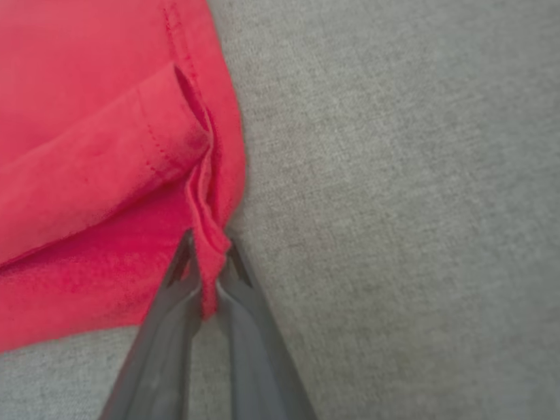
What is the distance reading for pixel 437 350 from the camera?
3.33 inches

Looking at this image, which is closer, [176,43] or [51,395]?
[51,395]

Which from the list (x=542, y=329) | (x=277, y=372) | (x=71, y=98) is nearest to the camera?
(x=277, y=372)

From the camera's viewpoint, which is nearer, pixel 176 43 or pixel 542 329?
pixel 542 329

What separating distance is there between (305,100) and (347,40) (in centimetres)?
2.9

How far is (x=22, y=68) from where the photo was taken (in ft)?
0.49

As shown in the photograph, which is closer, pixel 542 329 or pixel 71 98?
pixel 542 329

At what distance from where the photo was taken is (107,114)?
0.10 meters

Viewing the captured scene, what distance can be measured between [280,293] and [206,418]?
39 millimetres

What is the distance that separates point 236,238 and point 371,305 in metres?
0.04

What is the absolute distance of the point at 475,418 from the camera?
7.8 centimetres

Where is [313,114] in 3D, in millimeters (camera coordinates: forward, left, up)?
(116, -11, 32)

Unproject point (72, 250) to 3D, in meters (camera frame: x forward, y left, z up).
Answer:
(0.107, 0.073, -0.014)

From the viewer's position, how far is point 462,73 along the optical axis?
0.373 ft

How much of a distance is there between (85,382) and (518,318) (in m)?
0.12

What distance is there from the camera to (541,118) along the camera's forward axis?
4.09 inches

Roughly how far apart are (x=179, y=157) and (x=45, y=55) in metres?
0.11

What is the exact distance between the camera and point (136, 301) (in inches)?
3.85

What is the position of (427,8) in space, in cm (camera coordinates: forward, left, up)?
(12.7, -5.1, 7.0)

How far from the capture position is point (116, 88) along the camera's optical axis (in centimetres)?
13.4

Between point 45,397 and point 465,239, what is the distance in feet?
0.43

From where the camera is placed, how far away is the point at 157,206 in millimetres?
109

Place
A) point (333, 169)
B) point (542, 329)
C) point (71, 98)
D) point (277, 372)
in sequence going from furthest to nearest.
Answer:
point (71, 98)
point (333, 169)
point (542, 329)
point (277, 372)
